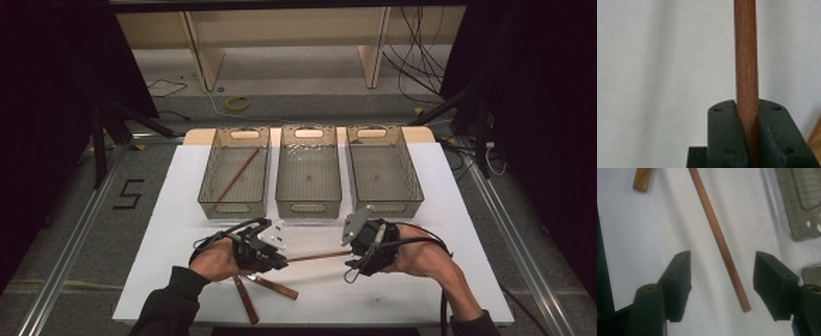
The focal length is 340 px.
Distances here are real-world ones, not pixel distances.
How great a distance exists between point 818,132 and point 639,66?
0.310 ft

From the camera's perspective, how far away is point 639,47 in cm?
17.9

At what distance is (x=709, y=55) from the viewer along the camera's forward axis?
0.177 meters

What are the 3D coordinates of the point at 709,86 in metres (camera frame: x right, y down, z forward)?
(0.000, 0.001, 0.172)

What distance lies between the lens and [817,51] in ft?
0.573

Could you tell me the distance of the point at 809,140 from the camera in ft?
0.501

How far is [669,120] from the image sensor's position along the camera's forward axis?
0.167 m

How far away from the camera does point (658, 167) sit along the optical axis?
0.161m

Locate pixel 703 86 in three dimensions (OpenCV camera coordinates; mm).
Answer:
(-3, 1, 172)

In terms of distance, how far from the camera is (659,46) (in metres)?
0.179

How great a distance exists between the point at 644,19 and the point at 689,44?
0.028 m

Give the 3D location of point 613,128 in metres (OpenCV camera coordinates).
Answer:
(-0.047, 0.022, 0.167)

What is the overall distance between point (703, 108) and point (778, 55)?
0.155 feet

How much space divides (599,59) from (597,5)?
0.032 meters

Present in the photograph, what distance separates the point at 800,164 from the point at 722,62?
106 millimetres

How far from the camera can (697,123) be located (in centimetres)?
16.6

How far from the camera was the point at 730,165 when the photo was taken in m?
0.075

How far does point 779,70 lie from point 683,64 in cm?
5.0
